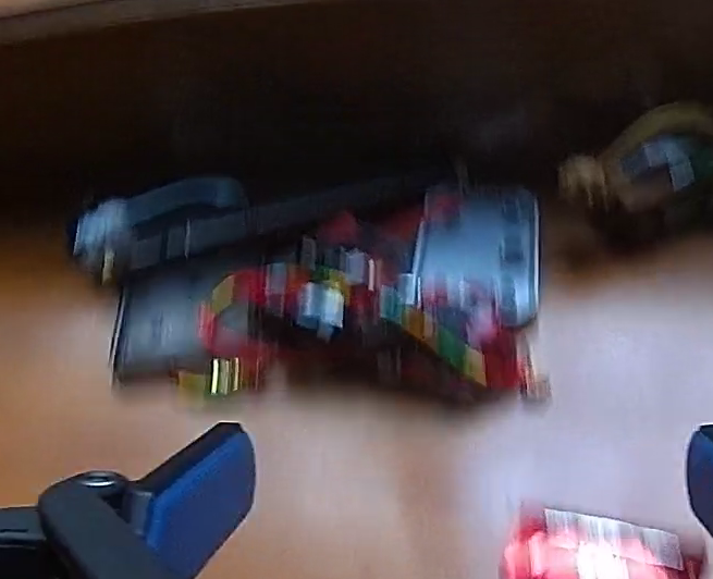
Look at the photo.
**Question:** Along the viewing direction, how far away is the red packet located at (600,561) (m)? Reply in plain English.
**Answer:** It's roughly 0.229 m from the lens.

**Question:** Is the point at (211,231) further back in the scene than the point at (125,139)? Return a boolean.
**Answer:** false

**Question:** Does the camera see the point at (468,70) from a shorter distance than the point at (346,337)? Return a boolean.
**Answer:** false

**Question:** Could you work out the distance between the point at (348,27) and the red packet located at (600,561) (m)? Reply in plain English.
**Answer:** Somewhere around 0.248 m.

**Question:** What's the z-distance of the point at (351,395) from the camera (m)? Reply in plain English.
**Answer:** Depth: 0.293 m.

